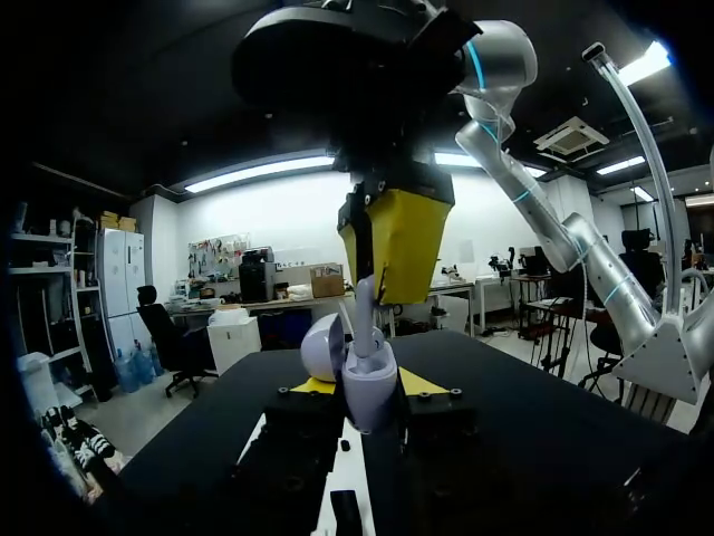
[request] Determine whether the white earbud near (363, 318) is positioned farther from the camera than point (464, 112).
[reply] No
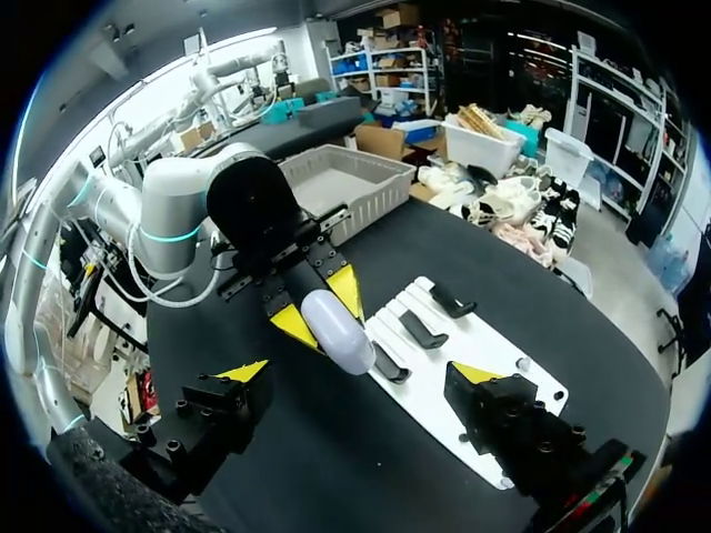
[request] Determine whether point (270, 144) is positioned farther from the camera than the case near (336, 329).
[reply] Yes
